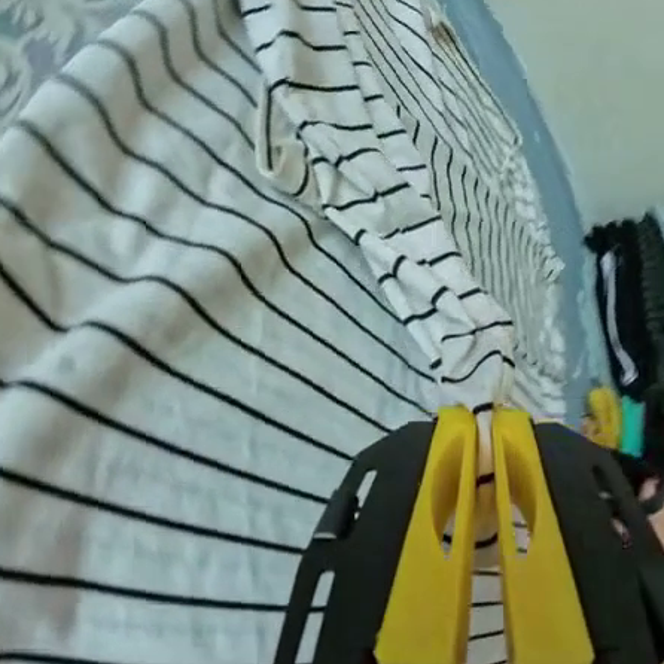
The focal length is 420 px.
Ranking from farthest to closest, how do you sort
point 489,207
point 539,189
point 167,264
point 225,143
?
1. point 539,189
2. point 489,207
3. point 225,143
4. point 167,264

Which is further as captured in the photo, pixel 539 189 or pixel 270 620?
pixel 539 189

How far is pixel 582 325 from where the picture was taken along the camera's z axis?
2.505 feet

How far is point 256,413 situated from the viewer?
0.174m

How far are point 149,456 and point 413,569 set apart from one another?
0.337 feet

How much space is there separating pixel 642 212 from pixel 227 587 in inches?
47.70

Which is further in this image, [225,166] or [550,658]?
[225,166]

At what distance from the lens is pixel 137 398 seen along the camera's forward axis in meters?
0.140

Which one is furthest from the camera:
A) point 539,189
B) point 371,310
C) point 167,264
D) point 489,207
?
point 539,189

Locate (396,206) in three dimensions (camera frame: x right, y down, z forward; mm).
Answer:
(34, -73, 242)

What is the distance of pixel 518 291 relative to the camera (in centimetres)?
46.3

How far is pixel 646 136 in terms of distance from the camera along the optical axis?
73.9cm

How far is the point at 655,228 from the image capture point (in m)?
0.799

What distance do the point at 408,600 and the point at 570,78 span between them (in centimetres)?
99.5

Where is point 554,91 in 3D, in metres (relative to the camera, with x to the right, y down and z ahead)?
(0.420, -0.547, 0.757)

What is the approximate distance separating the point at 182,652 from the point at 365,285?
0.203 m

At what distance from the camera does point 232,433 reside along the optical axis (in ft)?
0.534

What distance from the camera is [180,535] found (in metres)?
0.134

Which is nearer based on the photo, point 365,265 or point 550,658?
point 550,658

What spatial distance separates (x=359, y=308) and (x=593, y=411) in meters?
0.618

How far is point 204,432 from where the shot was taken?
15.4 centimetres

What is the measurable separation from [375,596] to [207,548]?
96 mm

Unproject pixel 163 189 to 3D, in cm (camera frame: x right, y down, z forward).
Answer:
(-7.0, -5.8, 16.7)
